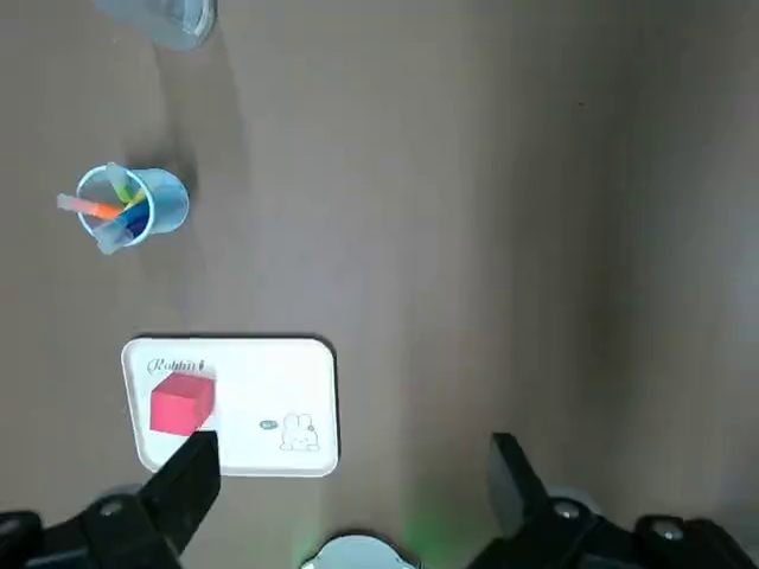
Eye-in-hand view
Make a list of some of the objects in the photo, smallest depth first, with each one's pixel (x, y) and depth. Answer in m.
blue marker: [110, 236]; 0.503 m
green marker: [116, 174]; 0.515 m
orange marker: [102, 211]; 0.520 m
light blue cup: [166, 196]; 0.552 m
pink cube: [180, 404]; 0.609 m
white rectangular tray: [274, 414]; 0.672 m

